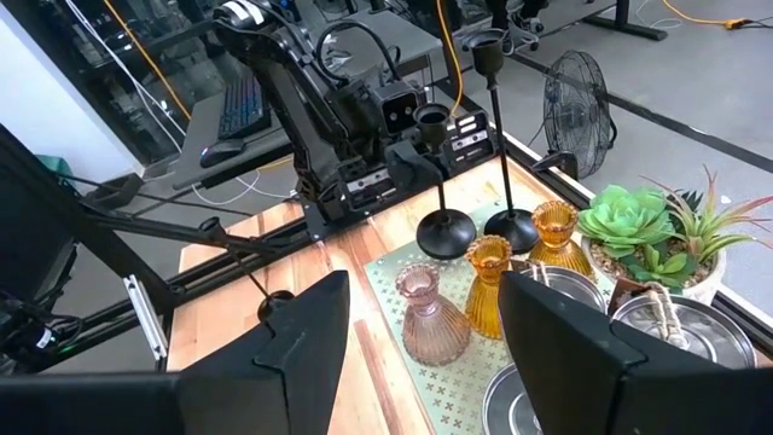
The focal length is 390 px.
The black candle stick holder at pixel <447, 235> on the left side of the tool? No.
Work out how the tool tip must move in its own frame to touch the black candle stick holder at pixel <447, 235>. 53 mm right / 120 mm down / 319 mm forward.
